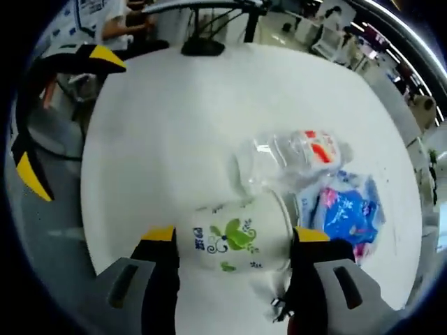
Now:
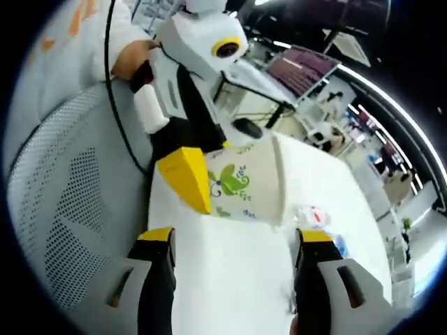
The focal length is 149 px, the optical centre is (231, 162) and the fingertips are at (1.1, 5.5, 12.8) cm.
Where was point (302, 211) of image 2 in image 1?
[294, 142]
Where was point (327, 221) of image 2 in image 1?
[345, 156]
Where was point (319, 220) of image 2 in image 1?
[327, 159]
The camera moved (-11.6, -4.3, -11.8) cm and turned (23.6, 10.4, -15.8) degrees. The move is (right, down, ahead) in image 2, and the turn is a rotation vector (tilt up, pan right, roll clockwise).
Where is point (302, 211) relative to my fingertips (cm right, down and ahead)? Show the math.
Same point in image 1: (294, 142)
Lens distortion: too large to triangulate
Depth by eye ≈ 27.3 cm
Right of the camera ≈ 14.8 cm
Down from the camera ≈ 10.1 cm
Offset = (right, down, depth) − fingertips = (14.8, 10.1, 27.3) − (1.1, 5.5, 12.8) = (13.7, 4.6, 14.5) cm
Between the fingers? no
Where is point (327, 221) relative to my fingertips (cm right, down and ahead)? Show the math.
Same point in image 1: (345, 156)
Lens distortion: too large to triangulate
Depth by eye ≈ 27.3 cm
Right of the camera ≈ 22.2 cm
Down from the camera ≈ 13.7 cm
Offset = (right, down, depth) − fingertips = (22.2, 13.7, 27.3) − (1.1, 5.5, 12.8) = (21.1, 8.2, 14.5) cm
Between the fingers? no
